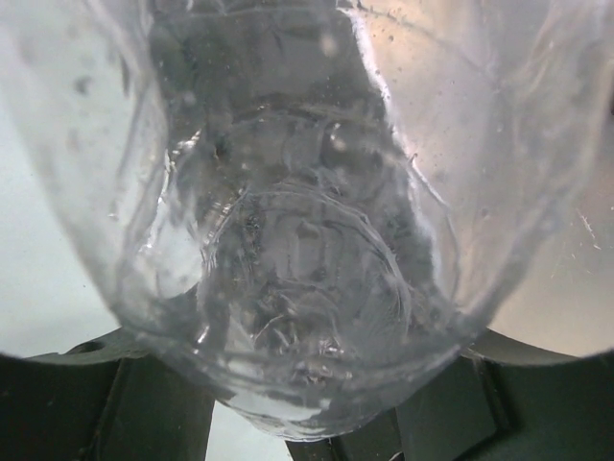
Of the pair the spot at (554, 228) and the spot at (194, 183), the one farther out is the spot at (554, 228).
Between the spot at (434, 429) and the spot at (101, 280), the lens is nearest to the spot at (434, 429).
Of the spot at (41, 48) and the spot at (464, 310), the one nearer the lens is the spot at (41, 48).
In camera coordinates, the spot at (8, 145) has a depth of 0.184 m.
Going straight from the spot at (101, 280) to the spot at (464, 310) covers 0.258 m.
